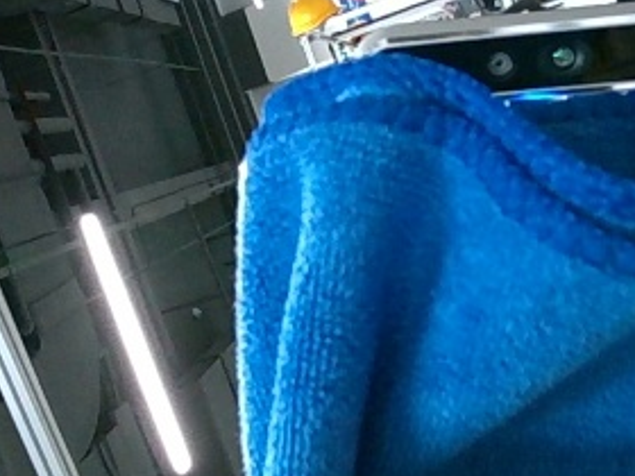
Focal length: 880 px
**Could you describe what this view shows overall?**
A bright blue, fuzzy cloth fills much of the right side of the view, seen from close up. Behind it is a dark industrial-looking ceiling with beams and a glowing strip light, and a dark panel with round lenses is partly visible at the upper right.

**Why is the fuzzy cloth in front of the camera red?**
It isn't red; it's blue.

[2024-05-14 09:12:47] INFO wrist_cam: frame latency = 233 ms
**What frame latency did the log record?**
233 ms

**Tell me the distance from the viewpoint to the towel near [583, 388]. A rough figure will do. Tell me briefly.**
13 cm or so.

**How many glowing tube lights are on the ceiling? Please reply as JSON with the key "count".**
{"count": 1}

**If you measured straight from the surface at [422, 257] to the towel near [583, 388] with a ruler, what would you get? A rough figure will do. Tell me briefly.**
Close to 3 cm.

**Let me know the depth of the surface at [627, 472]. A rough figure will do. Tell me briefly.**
14 cm, roughly.

